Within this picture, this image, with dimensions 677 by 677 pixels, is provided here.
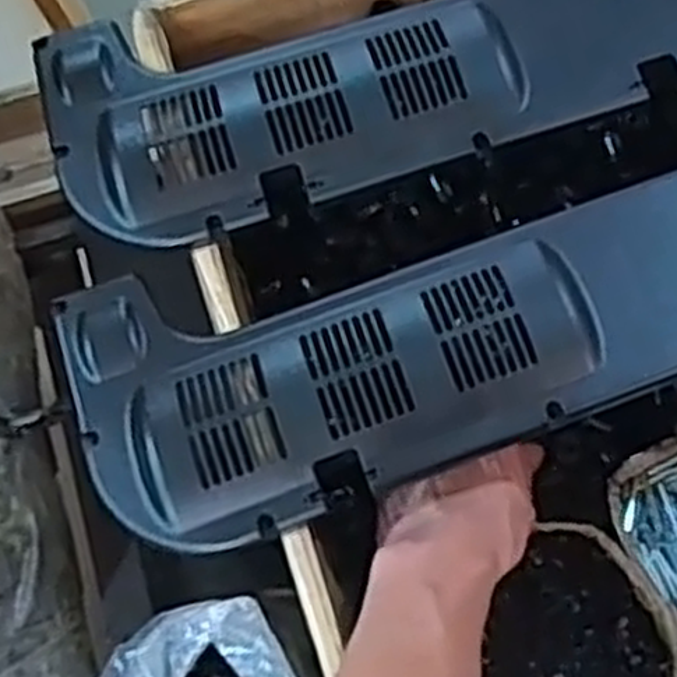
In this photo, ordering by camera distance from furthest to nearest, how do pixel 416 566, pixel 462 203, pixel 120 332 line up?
1. pixel 462 203
2. pixel 120 332
3. pixel 416 566

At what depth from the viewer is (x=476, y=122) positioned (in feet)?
2.029

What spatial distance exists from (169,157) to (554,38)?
24.2 centimetres

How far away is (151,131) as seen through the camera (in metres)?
0.641

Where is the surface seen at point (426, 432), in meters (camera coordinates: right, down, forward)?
(0.047, 0.049, 0.577)

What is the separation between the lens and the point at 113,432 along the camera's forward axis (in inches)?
23.76

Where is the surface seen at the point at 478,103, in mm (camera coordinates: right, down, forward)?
(82, -138, 620)

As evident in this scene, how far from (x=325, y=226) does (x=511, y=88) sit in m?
0.189

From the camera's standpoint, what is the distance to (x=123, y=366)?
0.612 m

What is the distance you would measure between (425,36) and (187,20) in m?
0.161

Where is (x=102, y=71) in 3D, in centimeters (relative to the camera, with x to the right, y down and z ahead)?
(-14.3, -16.3, 66.3)

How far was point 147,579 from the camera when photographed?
0.840 meters

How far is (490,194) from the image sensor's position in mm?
728

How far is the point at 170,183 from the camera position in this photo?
632mm

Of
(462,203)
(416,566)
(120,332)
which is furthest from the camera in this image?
(462,203)

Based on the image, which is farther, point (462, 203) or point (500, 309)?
point (462, 203)

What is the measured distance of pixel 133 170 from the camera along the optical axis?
2.086 ft

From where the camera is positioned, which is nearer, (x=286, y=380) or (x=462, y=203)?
(x=286, y=380)

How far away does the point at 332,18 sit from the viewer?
74.4 centimetres

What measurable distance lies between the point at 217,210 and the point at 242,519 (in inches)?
6.86

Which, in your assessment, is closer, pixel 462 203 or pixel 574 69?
pixel 574 69

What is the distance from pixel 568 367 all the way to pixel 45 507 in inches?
11.90
